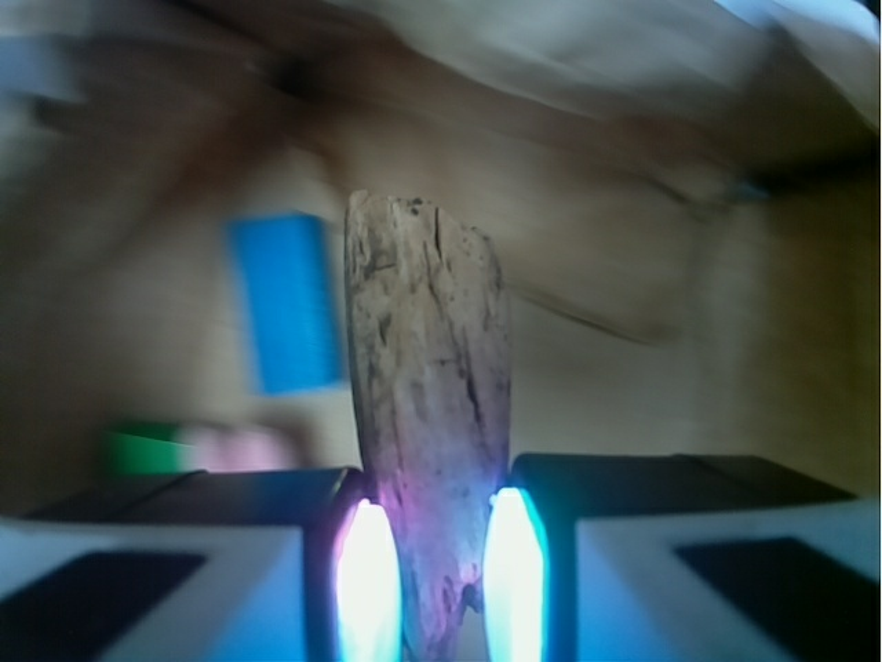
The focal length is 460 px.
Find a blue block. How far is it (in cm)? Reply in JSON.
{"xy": [277, 251], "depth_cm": 15.1}
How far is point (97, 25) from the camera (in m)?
0.087
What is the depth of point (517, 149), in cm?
15.6
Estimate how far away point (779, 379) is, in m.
0.150
